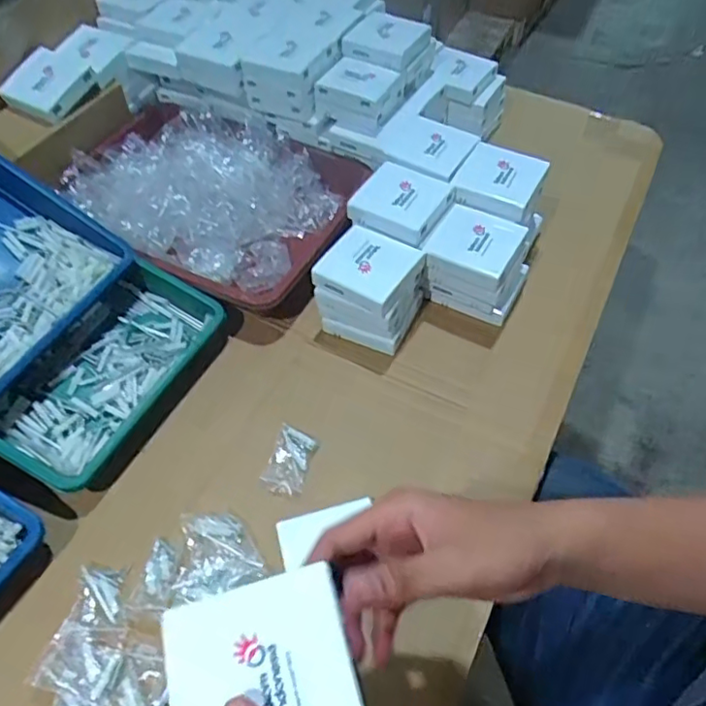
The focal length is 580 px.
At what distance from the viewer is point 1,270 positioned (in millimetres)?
586

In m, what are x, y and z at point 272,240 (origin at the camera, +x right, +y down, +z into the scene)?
(-0.096, -0.135, 0.703)

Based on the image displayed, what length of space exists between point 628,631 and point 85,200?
68.9 centimetres

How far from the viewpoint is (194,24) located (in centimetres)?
73.5

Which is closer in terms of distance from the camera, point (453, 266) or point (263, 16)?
point (453, 266)

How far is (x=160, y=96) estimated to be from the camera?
783 mm

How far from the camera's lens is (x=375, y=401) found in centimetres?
58.2

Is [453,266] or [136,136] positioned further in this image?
[136,136]

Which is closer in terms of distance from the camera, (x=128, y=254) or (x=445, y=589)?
(x=445, y=589)

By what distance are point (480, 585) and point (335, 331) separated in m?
0.369

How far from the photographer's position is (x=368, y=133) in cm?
69.5

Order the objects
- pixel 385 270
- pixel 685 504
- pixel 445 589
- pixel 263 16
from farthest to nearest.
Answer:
pixel 263 16, pixel 385 270, pixel 685 504, pixel 445 589

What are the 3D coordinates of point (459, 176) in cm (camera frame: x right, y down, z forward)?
(11.2, -18.7, 61.8)

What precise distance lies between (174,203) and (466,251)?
331mm

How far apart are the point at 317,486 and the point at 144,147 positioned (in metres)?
0.501

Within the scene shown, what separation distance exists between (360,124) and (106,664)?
59.9cm

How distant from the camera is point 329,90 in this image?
0.687 metres

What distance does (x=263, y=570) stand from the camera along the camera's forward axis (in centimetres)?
48.2

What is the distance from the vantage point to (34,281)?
58.7cm

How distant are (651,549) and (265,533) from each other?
30.2 cm

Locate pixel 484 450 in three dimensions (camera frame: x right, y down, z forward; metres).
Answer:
(0.126, 0.093, 0.560)

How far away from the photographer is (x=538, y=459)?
553mm

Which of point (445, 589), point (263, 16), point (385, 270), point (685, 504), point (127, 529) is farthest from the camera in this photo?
point (263, 16)
